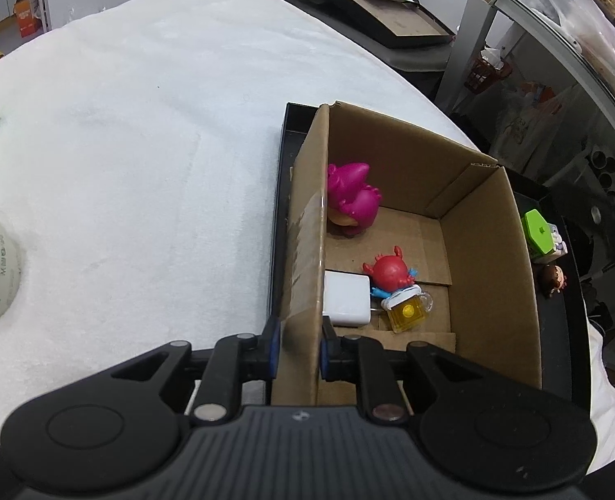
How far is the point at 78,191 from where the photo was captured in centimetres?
19.5

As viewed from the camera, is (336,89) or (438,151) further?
(336,89)

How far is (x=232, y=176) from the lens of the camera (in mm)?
238

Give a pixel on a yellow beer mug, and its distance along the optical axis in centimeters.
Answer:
(407, 312), 20.4 centimeters

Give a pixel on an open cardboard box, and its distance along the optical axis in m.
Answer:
(487,239), 0.208 m

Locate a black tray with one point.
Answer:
[281,207]

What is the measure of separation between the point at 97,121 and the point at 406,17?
2.534 feet

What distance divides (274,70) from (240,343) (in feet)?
1.091

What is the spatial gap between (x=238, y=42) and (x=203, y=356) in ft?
1.316

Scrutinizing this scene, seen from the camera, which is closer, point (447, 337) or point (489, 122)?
point (447, 337)

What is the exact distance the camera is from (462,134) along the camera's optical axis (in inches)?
14.29

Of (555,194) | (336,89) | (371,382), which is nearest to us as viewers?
(371,382)

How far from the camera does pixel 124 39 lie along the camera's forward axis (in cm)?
29.3

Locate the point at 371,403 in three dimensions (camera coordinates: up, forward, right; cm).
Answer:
(-3.5, 6.3, 1.5)

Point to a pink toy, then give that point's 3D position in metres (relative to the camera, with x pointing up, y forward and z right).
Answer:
(352, 198), at (0.034, 0.202, 0.030)

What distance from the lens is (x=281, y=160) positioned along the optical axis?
0.789ft

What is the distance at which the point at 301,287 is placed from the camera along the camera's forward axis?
0.139 metres

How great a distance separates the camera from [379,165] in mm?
212

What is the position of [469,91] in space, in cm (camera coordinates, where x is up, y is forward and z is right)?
(36.0, 55.3, 37.1)

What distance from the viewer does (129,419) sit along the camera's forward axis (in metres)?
0.050

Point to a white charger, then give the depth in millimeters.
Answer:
(346, 299), 198 millimeters
